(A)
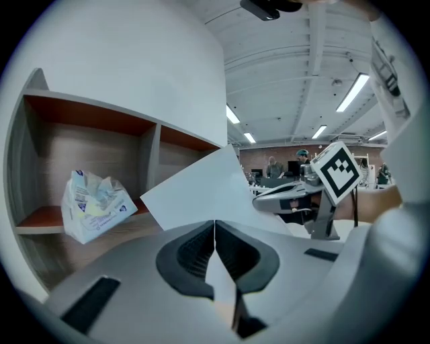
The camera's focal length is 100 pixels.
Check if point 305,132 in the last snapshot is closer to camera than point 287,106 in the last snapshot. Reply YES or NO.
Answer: NO
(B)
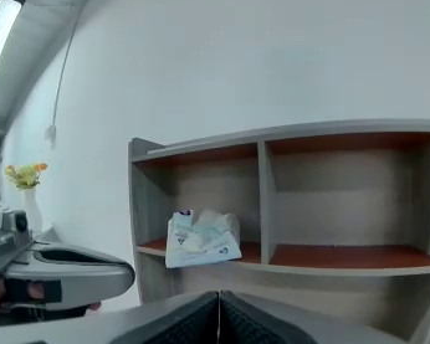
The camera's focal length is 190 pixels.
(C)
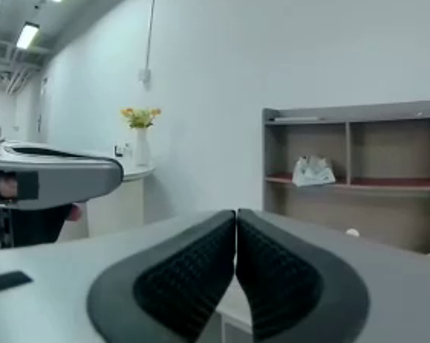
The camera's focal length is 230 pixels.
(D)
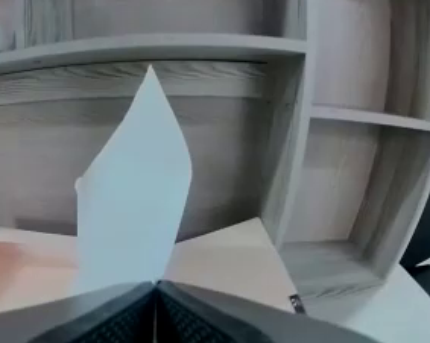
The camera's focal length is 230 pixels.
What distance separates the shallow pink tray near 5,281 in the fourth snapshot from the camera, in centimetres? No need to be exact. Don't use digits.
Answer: twenty-five centimetres
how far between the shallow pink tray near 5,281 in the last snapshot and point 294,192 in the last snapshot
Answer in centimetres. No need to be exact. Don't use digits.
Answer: forty-six centimetres
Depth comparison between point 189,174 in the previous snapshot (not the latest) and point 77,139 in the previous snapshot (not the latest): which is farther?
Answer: point 77,139 in the previous snapshot (not the latest)
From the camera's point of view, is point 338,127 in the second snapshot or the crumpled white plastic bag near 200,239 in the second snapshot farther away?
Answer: the crumpled white plastic bag near 200,239 in the second snapshot
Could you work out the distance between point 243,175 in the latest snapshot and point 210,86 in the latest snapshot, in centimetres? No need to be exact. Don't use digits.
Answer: sixteen centimetres
